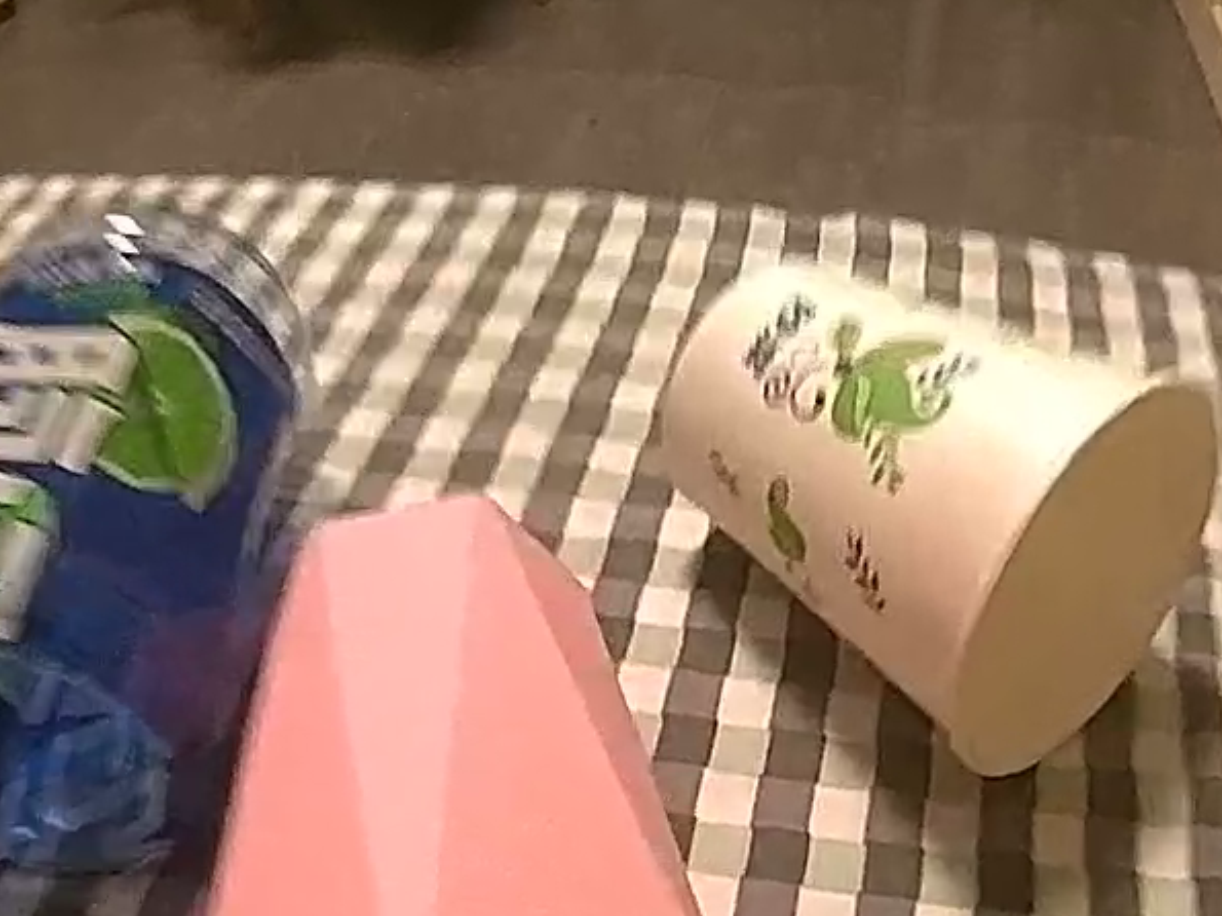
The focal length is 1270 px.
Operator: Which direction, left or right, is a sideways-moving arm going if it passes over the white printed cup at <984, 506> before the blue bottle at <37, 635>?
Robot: Left.
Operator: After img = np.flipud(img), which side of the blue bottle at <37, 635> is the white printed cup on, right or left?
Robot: Right.
